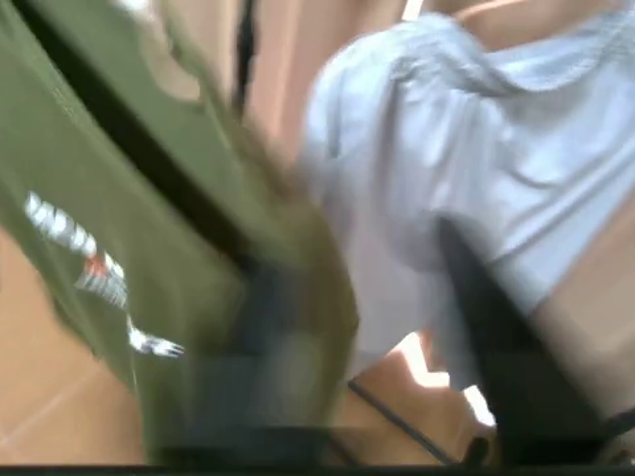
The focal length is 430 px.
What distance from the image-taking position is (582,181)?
1.555 ft

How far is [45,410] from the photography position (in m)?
0.99

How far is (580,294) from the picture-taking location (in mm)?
763

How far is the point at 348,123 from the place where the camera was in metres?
0.40

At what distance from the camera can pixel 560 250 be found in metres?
0.58

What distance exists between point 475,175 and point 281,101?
1.687 feet

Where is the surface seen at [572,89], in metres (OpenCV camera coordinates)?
(0.237, -0.139, 0.387)

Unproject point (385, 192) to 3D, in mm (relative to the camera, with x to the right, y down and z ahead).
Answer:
(77, -51, 480)

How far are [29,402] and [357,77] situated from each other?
1060 mm

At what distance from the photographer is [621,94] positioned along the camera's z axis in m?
0.40

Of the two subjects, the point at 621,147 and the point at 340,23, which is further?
the point at 340,23

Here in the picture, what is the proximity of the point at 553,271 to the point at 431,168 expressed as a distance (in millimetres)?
321

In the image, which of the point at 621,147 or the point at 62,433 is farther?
the point at 62,433

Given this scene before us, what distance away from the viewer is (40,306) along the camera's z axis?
1.14 metres

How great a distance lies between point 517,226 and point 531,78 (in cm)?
20.4

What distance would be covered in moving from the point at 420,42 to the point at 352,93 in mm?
70

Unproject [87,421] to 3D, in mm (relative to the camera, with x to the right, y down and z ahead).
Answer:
(-518, 415, 984)

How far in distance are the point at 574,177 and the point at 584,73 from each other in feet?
0.42

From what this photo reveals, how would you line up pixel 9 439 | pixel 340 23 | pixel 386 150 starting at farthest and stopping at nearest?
pixel 9 439, pixel 340 23, pixel 386 150

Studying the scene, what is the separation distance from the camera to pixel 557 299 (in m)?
0.80

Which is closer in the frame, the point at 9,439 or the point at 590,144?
the point at 590,144

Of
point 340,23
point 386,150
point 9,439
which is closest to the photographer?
point 386,150

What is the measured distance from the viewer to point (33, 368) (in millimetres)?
1040
